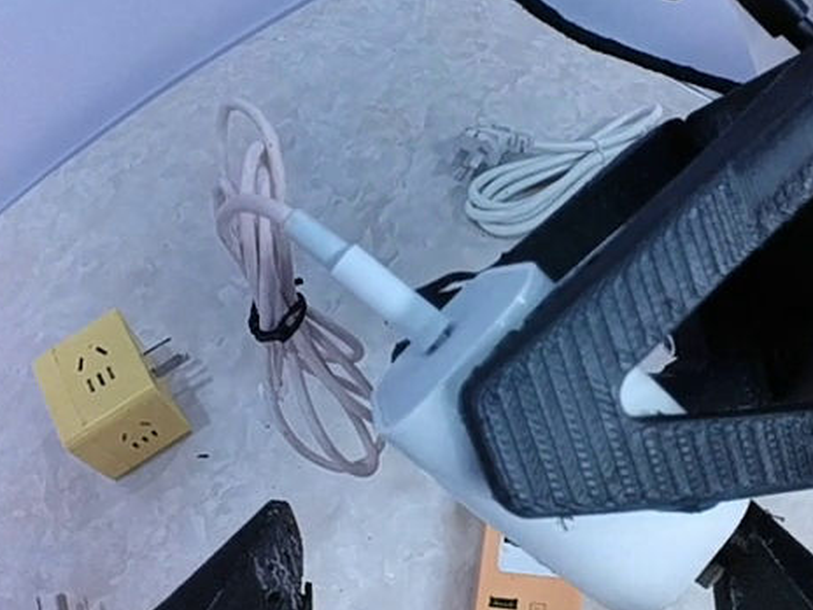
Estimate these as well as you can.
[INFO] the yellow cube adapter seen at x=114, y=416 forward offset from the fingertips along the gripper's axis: 12.1 centimetres
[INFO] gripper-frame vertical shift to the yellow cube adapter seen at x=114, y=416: Down by 10.5 centimetres
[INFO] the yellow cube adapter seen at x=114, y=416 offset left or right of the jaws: Left by 18.3 centimetres
